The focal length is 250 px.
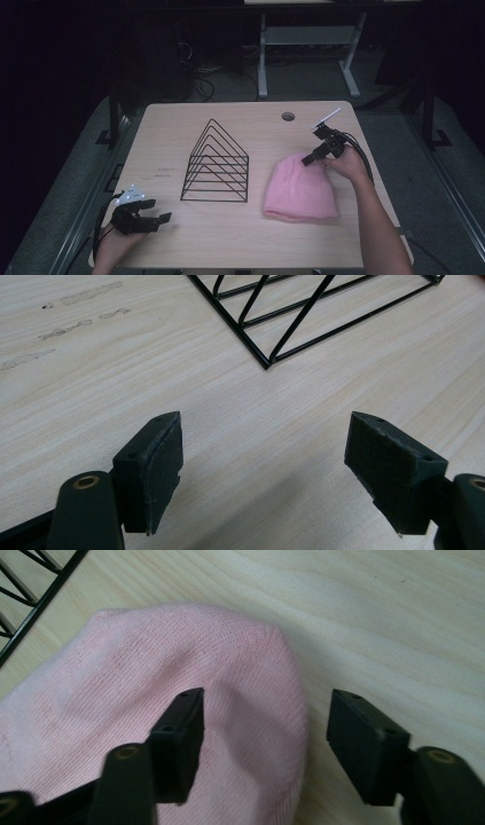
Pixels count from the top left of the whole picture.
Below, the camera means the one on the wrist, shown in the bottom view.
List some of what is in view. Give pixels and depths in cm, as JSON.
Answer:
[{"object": "pink hat", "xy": [142, 692], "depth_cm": 12.3}]

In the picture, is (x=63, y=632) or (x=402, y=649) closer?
(x=402, y=649)

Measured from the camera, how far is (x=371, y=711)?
7.8cm

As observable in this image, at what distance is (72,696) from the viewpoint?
5.36 inches

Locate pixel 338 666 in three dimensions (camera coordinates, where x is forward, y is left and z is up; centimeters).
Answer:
(13.3, -5.2, 1.1)

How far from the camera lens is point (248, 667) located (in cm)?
10.4

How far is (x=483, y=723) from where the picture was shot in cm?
11.6

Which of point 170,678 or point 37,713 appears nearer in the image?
point 170,678

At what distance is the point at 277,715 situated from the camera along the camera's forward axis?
98mm

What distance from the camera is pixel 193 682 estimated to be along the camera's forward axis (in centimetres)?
11.5

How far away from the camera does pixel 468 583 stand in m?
0.12

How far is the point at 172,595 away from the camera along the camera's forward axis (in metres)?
0.16

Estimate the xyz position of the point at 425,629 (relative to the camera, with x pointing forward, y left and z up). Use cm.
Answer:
(12.5, -9.3, 2.9)

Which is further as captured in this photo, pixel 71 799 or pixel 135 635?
pixel 135 635

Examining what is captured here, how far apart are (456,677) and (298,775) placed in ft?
0.31

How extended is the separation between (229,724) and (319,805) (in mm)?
69

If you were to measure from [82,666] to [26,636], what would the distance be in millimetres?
98

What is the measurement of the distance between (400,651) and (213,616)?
9.8cm
